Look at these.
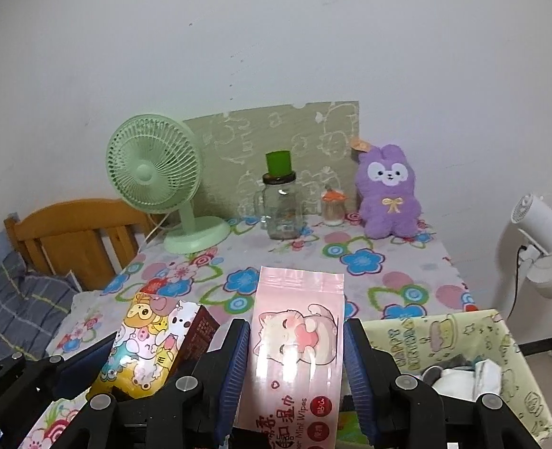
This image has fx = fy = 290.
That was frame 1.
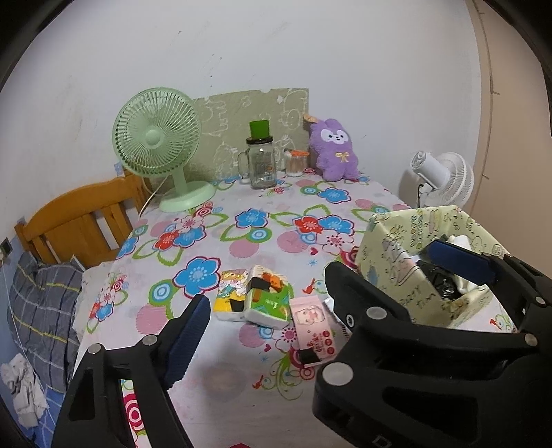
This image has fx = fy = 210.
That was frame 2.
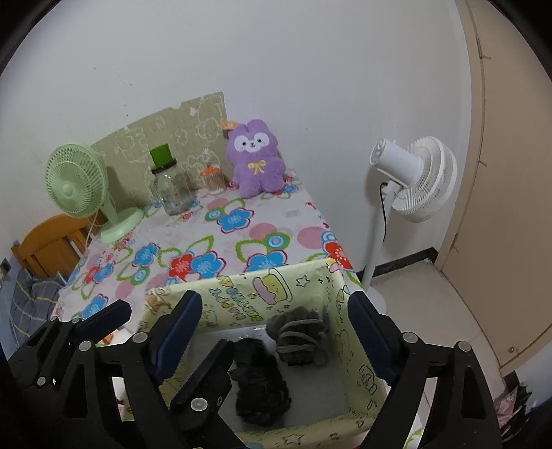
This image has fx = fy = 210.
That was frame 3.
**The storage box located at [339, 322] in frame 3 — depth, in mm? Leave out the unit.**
165

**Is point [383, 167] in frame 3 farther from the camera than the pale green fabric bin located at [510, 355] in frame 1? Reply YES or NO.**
YES

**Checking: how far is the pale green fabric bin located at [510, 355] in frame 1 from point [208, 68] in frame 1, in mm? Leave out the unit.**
779

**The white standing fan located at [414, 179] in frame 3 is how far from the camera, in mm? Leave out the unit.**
510

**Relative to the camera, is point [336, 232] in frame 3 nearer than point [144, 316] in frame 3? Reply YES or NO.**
NO

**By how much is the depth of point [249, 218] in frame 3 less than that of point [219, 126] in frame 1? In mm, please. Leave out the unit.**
247

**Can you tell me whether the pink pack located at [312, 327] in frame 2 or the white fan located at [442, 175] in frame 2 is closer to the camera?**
pink pack

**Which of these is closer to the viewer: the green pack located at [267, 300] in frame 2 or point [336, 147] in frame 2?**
green pack located at [267, 300] in frame 2

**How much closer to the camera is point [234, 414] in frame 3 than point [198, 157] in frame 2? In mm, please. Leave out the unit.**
450

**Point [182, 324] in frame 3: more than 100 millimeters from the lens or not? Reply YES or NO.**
NO

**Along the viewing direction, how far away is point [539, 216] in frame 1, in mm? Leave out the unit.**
468

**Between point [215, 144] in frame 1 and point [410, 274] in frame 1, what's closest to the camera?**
point [410, 274] in frame 1

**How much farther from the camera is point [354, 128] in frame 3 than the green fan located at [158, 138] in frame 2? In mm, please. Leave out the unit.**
240

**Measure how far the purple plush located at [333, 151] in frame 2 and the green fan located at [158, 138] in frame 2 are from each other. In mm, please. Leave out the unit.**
460

